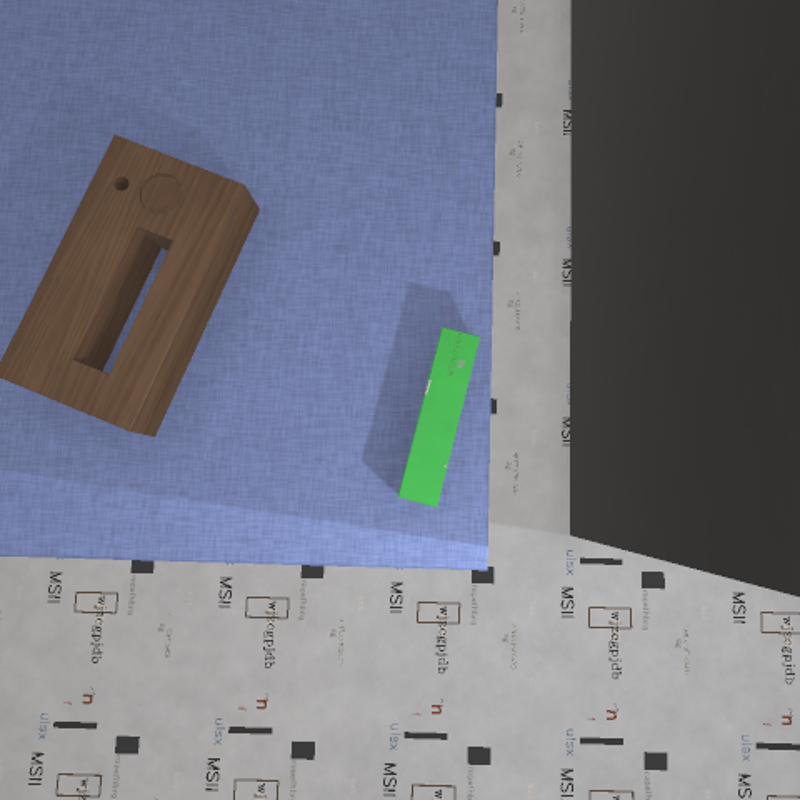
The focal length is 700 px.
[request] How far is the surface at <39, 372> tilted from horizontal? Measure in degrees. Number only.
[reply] 0
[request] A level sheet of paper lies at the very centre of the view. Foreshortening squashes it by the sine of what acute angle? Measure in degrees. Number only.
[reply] 81
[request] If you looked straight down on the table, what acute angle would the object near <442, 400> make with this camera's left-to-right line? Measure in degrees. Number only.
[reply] 75
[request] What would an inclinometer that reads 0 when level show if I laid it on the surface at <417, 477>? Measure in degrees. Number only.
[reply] 0
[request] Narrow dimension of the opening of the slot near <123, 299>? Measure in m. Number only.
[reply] 0.030
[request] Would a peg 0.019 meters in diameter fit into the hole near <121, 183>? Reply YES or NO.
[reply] NO
